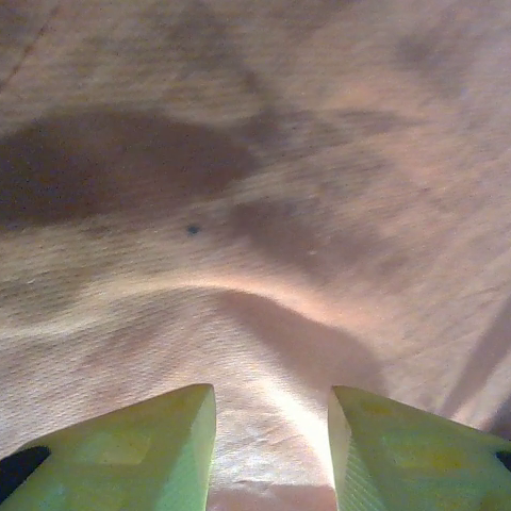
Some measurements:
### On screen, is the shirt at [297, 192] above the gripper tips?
yep

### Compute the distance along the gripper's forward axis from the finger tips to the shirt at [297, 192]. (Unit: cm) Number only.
3.3

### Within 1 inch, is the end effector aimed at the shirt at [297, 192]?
nope

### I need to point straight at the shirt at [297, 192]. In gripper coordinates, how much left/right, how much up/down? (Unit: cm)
right: 0.6; up: 3.9

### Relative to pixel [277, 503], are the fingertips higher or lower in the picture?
higher

